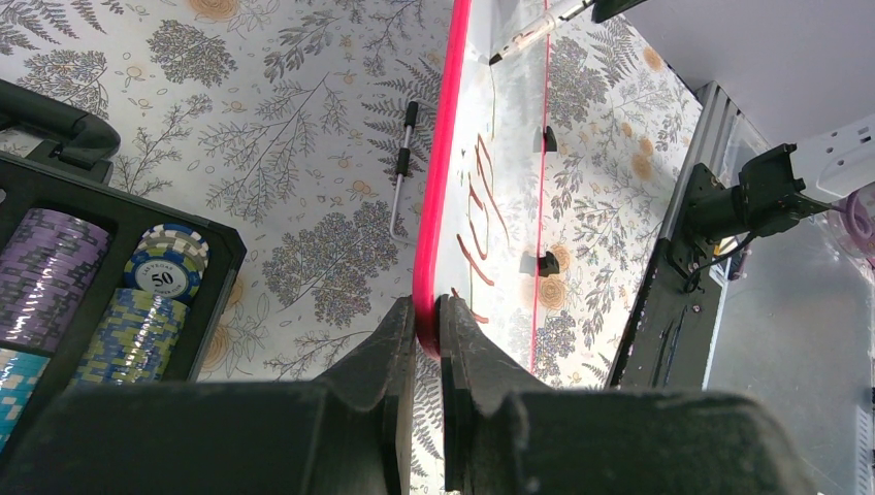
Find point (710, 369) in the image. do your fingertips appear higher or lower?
higher
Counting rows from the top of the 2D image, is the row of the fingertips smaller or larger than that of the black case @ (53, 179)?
larger
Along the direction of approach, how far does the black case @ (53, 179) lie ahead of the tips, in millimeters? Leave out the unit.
108
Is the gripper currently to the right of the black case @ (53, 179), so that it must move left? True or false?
true
